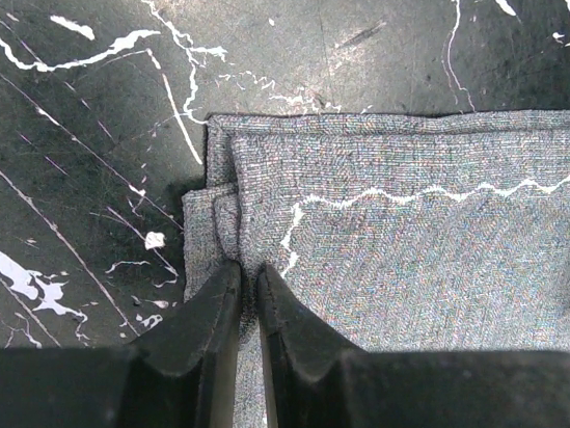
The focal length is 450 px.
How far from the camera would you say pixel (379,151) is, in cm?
The depth is 15.0 cm.
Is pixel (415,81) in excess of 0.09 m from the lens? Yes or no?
yes
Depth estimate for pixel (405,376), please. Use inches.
Depth: 1.3 in.
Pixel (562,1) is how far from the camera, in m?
The camera is 0.166 m from pixel (562,1).
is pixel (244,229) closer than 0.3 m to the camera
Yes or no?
yes
